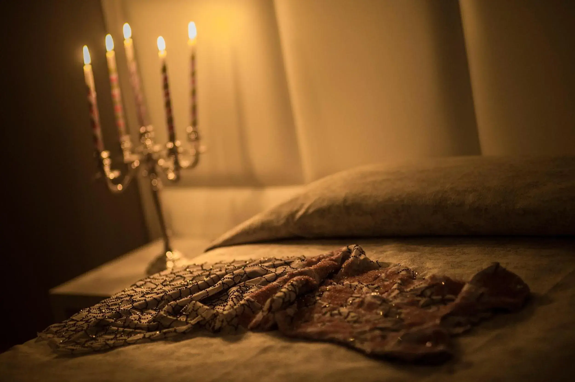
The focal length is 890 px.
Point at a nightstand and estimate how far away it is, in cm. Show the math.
Location: (113, 277)
Edges: (52, 306), (208, 241)
Size in pixels = sqrt((208 - 52)^2 + (306 - 241)^2) = 169 px
Real size ≈ 40.0 cm
Distance from the camera = focal length * real size / size in pixels = 890 * 40.0 / 169 = 210.7 cm
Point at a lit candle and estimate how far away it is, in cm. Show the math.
Location: (134, 77)
Edges: (125, 23), (144, 131)
Size in pixels = sqrt((144 - 125)^2 + (131 - 23)^2) = 110 px
Real size ≈ 26.5 cm
Distance from the camera = focal length * real size / size in pixels = 890 * 26.5 / 110 = 214.4 cm
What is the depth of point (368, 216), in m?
1.70
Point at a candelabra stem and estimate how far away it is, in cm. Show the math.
Location: (168, 250)
Edges: (150, 154), (165, 269)
Size in pixels = sqrt((165 - 150)^2 + (269 - 154)^2) = 116 px
Real size ≈ 27.4 cm
Distance from the camera = focal length * real size / size in pixels = 890 * 27.4 / 116 = 210.2 cm
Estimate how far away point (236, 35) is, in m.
2.14
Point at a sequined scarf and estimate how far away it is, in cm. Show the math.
Location: (300, 304)
Edges: (42, 335), (528, 293)
Size in pixels = sqrt((528 - 42)^2 + (335 - 293)^2) = 488 px
Real size ≈ 80.8 cm
Distance from the camera = focal length * real size / size in pixels = 890 * 80.8 / 488 = 147.4 cm
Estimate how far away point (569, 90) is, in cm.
179.2
